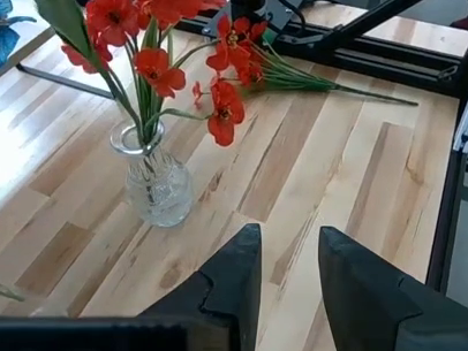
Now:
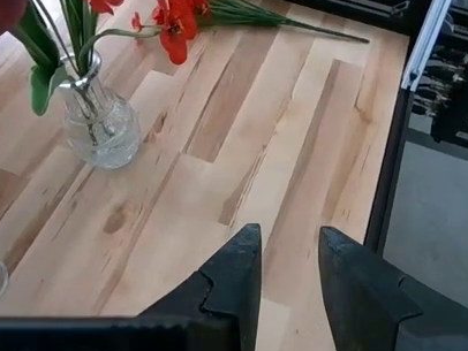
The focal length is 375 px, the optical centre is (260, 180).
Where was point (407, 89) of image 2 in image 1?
[459, 150]
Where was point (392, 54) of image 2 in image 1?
[442, 116]
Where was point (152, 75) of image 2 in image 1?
[208, 138]
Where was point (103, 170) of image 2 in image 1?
[159, 228]
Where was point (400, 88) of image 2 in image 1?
[452, 149]
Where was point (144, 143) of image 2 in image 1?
[199, 202]
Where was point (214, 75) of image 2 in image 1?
[267, 137]
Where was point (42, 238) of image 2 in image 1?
[102, 291]
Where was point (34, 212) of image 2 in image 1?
[96, 265]
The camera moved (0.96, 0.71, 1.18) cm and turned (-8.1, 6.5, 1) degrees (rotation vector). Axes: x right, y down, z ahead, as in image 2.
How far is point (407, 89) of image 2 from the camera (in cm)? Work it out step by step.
In image 1: (459, 150)
Lens distortion: small
Without the rotation = (459, 150) rotated by (8.1, -6.5, -1) degrees = (410, 96)
Disparity in y = 96 - 89 = 7 px, too small to triangulate
Depth by eye ≈ 50.0 cm
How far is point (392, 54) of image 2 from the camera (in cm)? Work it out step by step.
In image 1: (442, 116)
Lens distortion: small
Without the rotation = (442, 116) rotated by (8.1, -6.5, -1) degrees = (396, 61)
Disparity in y = 61 - 54 = 7 px, too small to triangulate
Depth by eye ≈ 52.9 cm
